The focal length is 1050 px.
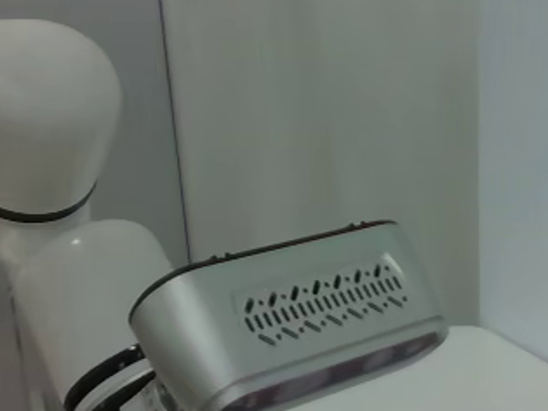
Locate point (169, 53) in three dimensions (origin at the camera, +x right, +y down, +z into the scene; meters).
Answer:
(-0.202, -0.296, 2.079)

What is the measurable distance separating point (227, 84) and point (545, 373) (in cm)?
113.5

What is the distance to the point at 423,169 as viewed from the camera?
128.5cm

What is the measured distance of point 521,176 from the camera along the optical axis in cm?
80.8

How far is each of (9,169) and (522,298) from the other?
1.728 ft

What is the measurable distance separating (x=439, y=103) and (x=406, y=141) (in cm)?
9.7

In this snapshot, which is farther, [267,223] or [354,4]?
[267,223]

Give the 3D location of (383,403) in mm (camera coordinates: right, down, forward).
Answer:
(79, 143, 755)

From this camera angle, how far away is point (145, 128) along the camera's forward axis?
6.782ft

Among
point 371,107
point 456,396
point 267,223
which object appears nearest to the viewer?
point 456,396

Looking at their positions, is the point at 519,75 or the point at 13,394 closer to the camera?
the point at 519,75

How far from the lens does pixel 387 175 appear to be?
1369 millimetres

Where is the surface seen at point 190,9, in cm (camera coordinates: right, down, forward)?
(-15.0, -35.3, 193.2)

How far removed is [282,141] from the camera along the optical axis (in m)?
1.66

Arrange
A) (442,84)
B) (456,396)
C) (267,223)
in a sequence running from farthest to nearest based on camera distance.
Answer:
(267,223) > (442,84) > (456,396)

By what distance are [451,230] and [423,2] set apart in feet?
0.89

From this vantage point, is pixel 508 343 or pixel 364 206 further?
pixel 364 206

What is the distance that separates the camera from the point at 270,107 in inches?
66.21

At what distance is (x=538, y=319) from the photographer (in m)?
0.81

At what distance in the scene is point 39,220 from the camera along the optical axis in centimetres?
41.8

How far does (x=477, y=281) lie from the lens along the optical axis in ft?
2.91

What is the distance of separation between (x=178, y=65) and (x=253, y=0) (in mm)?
402

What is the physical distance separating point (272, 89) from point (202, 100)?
31.5 cm
